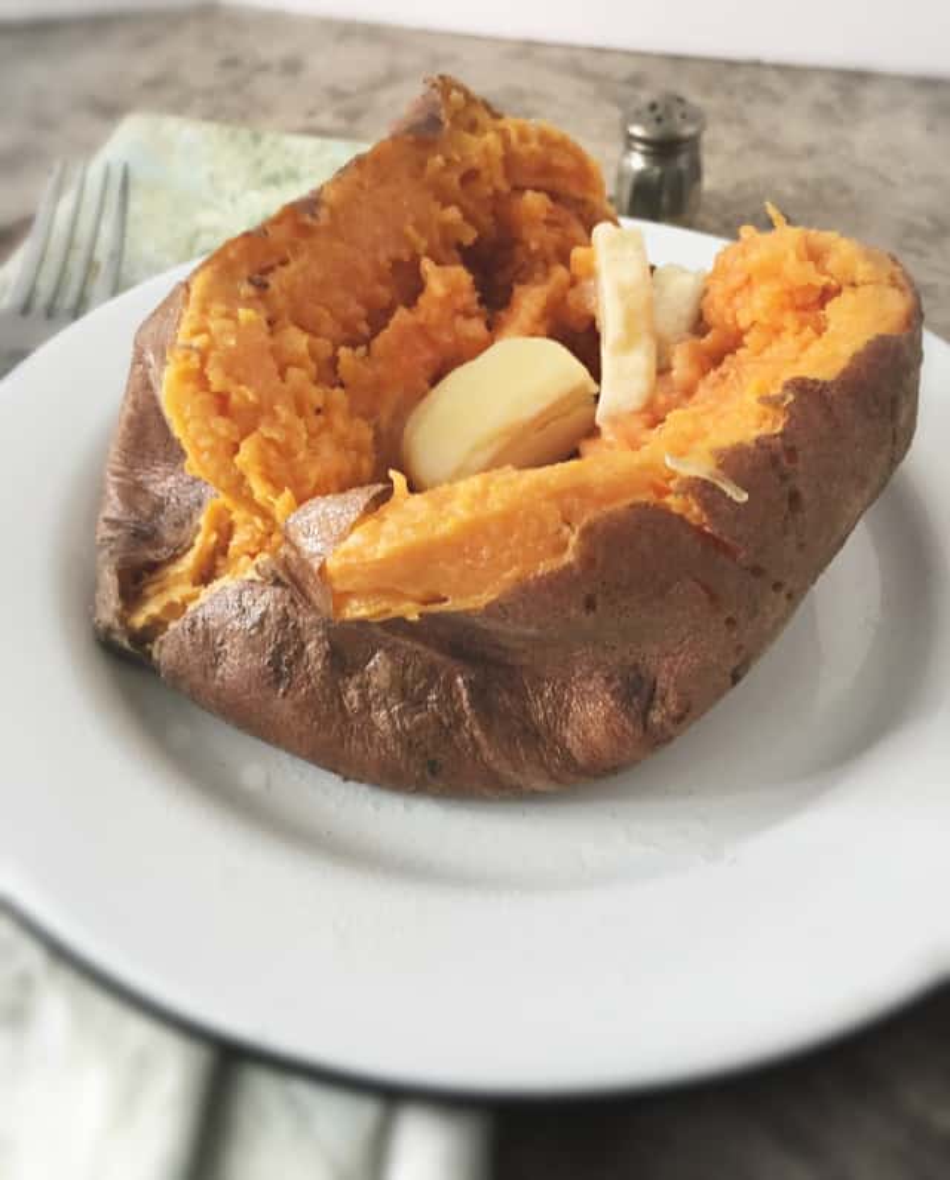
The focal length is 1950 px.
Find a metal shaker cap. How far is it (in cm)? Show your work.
Location: (664, 120)
Edges: (624, 123), (704, 116)
Apparent span = √((704 - 624)² + (123 - 116)²) = 80 px
Physical span ≈ 2.2 cm
Distance = focal length · physical span / apparent span = 1950 · 2.2 / 80 = 53.6 cm
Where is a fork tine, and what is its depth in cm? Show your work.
Location: (37, 242)
Edges: (17, 310), (61, 161)
Apparent span = √((61 - 17)² + (310 - 161)²) = 155 px
Physical span ≈ 3.8 cm
Distance = focal length · physical span / apparent span = 1950 · 3.8 / 155 = 47.8 cm
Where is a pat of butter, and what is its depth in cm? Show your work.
Location: (624, 321)
Edges: (619, 226), (627, 413)
Apparent span = √((627 - 619)² + (413 - 226)²) = 187 px
Physical span ≈ 3.6 cm
Distance = focal length · physical span / apparent span = 1950 · 3.6 / 187 = 37.5 cm
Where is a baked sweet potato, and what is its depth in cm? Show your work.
Location: (487, 552)
Edges: (101, 541), (915, 398)
Apparent span = √((915 - 101)² + (541 - 398)²) = 826 px
Physical span ≈ 14.9 cm
Distance = focal length · physical span / apparent span = 1950 · 14.9 / 826 = 35.2 cm
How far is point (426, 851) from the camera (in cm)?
34.8
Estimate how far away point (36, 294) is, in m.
0.466
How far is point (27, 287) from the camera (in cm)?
46.7
